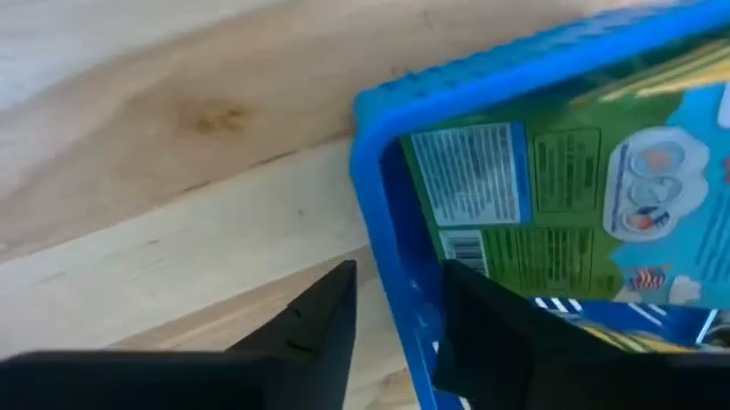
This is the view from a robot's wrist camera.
**In this picture, how far from the camera is the surface at <303, 246>?**
Around 134 millimeters.

**Let me know the depth of the surface at <148, 17>.**
Looks like 85 millimeters.

**ok so the surface at <260, 318> and the surface at <256, 179>, which one is further away from the camera in this shot**
Farther: the surface at <260, 318>

**If you measured from the camera, how much farther would the surface at <11, 177> be than the surface at <262, 358>?**
Roughly 60 millimeters.

**Under 57 millimeters from the camera, the surface at <469, 344>?**
No.

